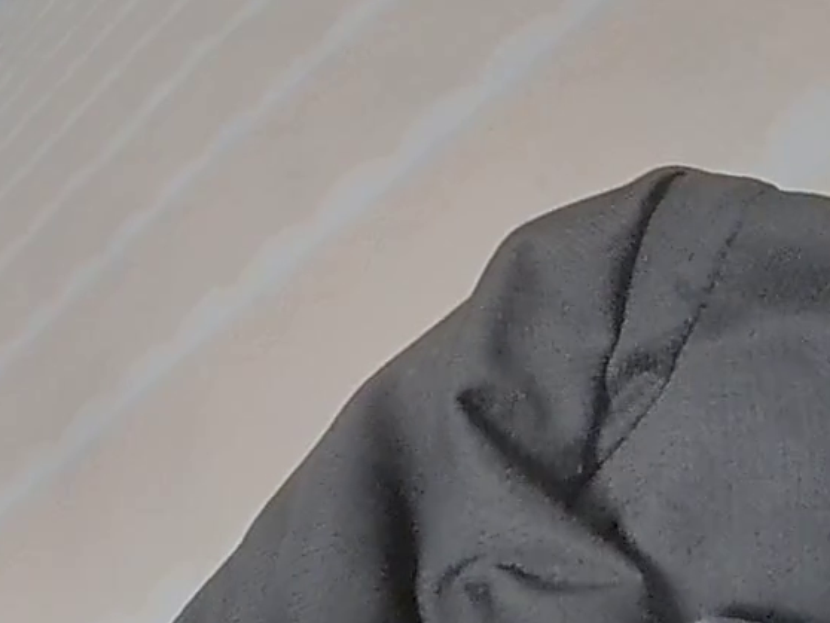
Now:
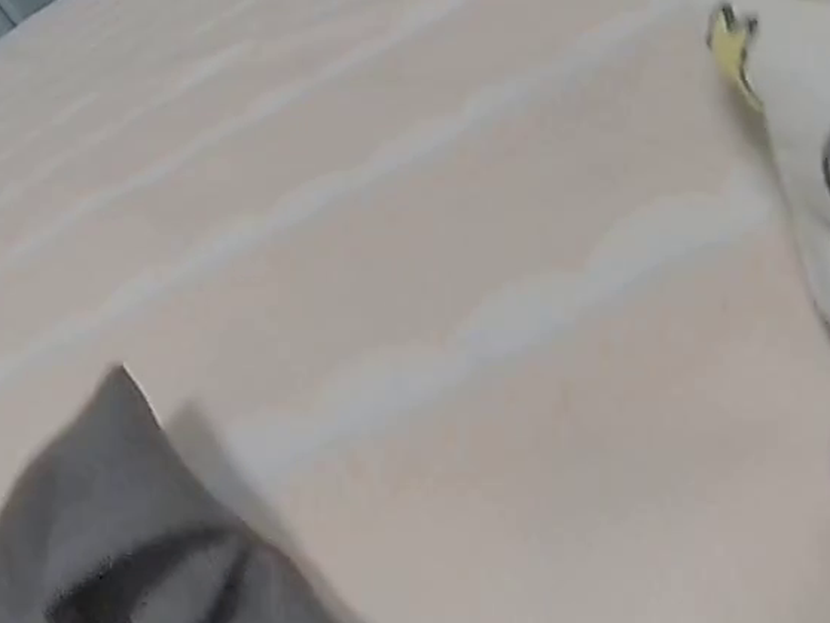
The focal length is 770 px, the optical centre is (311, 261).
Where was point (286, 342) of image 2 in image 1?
[441, 53]
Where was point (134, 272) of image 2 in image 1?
[281, 69]
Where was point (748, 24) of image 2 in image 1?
out of view
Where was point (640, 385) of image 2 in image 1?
out of view
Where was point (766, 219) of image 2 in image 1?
out of view
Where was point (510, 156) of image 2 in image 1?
out of view
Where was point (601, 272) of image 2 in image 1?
out of view
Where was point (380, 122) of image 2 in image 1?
out of view
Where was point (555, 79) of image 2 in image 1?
out of view
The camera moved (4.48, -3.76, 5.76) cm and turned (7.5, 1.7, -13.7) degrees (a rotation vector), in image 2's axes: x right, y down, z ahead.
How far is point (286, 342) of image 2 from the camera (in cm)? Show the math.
In image 1: (441, 53)
Lens distortion: small
Without the rotation = (441, 53) rotated by (-7.5, -1.7, 13.7) degrees = (447, 191)
Shift in x = 447 - 286 = 161 px
Pixels from centre = 447 - 311 = 136 px
Depth = (focal length * move right - pixels from centre * move ahead) / shift = (770 * 4.48 - 136 * 5.76) / 161 = (3449.6 - 783.36) / 161 = 2666.24 / 161 = 16.6 cm
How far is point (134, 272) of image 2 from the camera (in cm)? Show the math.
In image 1: (281, 69)
Lens distortion: small
Without the rotation = (281, 69) rotated by (-7.5, -1.7, 13.7) degrees = (293, 168)
Shift in x = 293 - 134 = 159 px
Pixels from centre = 293 - 311 = -18 px
Depth = (focal length * move right - pixels from centre * move ahead) / shift = (770 * 4.48 - (-18) * 5.76) / 159 = (3449.6 - (-103.68)) / 159 = 3553.28 / 159 = 22.3 cm
